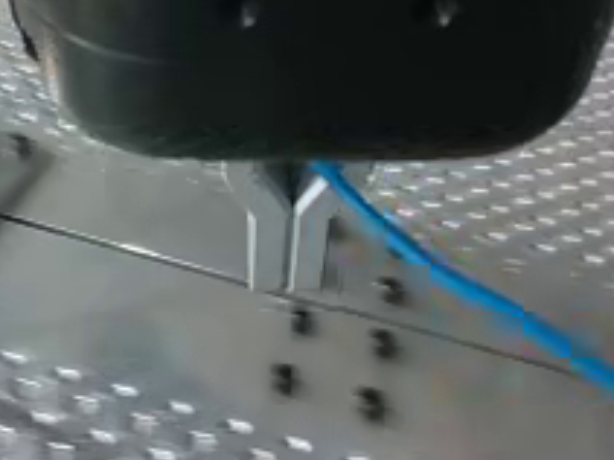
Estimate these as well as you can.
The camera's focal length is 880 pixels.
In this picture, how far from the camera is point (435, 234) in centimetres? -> 38.8
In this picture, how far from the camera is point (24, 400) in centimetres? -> 28.4
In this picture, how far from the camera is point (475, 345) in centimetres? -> 34.0
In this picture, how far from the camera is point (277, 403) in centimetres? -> 30.1
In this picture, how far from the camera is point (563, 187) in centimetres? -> 43.2
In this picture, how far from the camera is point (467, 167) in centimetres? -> 43.5
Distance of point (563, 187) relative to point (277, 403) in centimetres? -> 20.1
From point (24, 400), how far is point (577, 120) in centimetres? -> 32.8
